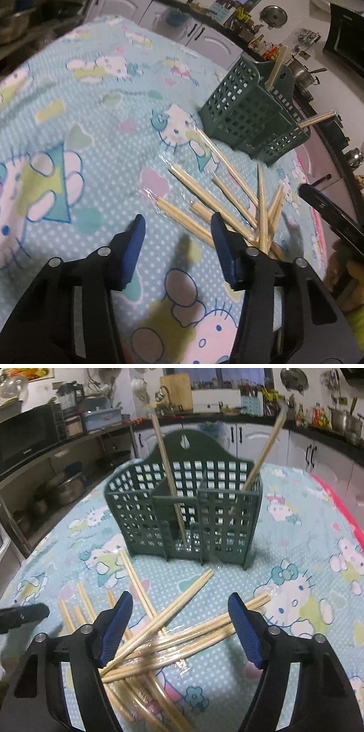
<question>Taking depth into account, what's the distance between the spot at pixel <248, 221> and the light blue cartoon-cat cloth at <63, 139>? Answer in millimetres. Format: JSON</question>
<answer>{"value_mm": 219}</answer>
<question>Guess how far the spot at pixel <243, 249> is from the lens. Answer in millimetres. Format: JSON</question>
<answer>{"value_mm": 81}</answer>
<question>So how much further back is the spot at pixel <127, 71> than the spot at pixel <161, 220>, then? Answer in millimetres. Format: JSON</question>
<answer>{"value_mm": 81}</answer>
<question>Which is farther from the spot the photo was taken from, the spot at pixel <207, 115> or the light blue cartoon-cat cloth at <63, 139>? Format: JSON</question>
<answer>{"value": "spot at pixel <207, 115>"}</answer>
<question>i need the depth for the spot at pixel <230, 106>
Answer in millimetres. Format: JSON</question>
<answer>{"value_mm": 200}</answer>
<question>what depth is the spot at pixel <174, 279> at
Answer in millimetres. Format: JSON</question>
<answer>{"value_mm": 121}</answer>
<question>distance camera the spot at pixel <248, 221>
Answer in millimetres. Format: JSON</question>
<answer>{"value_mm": 201}</answer>
